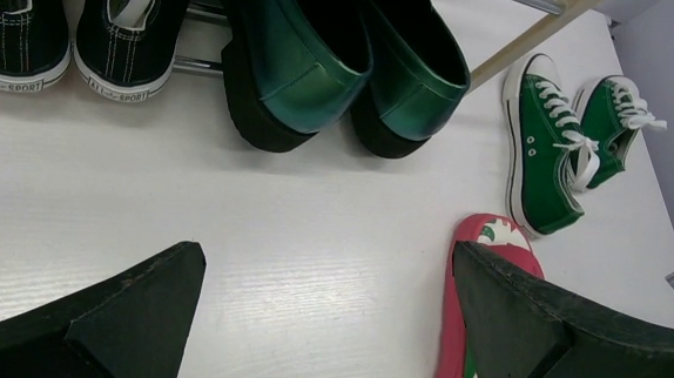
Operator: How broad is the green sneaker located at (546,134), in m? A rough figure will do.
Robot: Best guess: 0.10 meters.
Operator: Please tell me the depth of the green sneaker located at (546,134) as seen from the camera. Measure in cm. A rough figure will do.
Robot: About 53 centimeters.
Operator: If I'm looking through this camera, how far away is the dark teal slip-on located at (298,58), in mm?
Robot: 311 millimeters from the camera.
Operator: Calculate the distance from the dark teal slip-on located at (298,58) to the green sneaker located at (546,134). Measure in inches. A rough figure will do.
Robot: They're about 14 inches apart.
